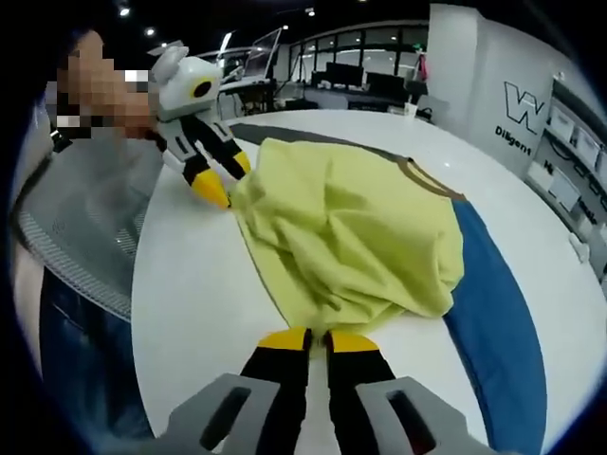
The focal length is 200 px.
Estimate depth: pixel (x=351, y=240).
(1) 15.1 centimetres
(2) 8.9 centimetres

1

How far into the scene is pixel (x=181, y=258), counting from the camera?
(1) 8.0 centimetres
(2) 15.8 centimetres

2

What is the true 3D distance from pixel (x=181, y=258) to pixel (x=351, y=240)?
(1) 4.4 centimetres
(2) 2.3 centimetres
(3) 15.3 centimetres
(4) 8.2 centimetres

3

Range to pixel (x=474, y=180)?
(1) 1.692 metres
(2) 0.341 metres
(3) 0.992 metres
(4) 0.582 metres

2

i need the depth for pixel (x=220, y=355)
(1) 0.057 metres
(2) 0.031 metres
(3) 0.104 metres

3

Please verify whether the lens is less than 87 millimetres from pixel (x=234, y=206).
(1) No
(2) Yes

1

